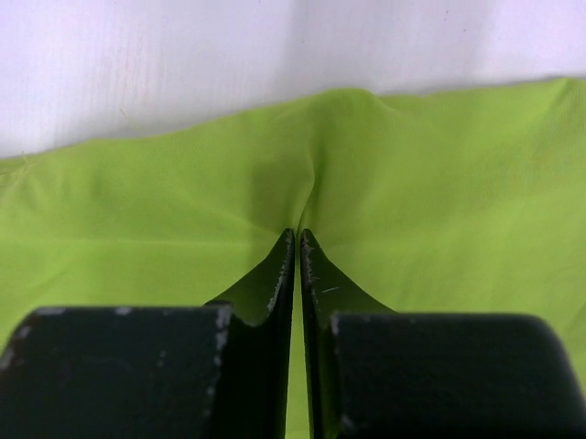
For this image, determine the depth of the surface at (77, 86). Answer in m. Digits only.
0.152

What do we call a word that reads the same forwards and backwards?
It is called a palindrome.

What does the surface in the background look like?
It is a plain, pale whitish surface with a faint lavender tint.

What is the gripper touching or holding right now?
Lime green fabric

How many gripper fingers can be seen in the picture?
Two dark gripper fingers can be seen.

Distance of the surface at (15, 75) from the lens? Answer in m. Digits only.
0.154

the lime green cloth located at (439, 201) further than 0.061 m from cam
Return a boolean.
True

